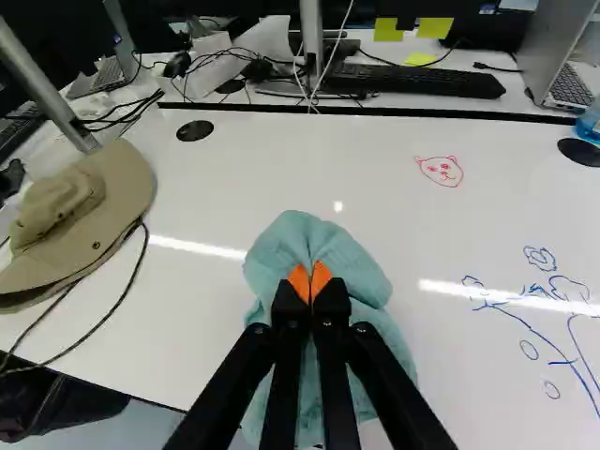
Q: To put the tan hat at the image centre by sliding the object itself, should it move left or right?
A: right
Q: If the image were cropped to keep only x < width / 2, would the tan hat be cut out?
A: no
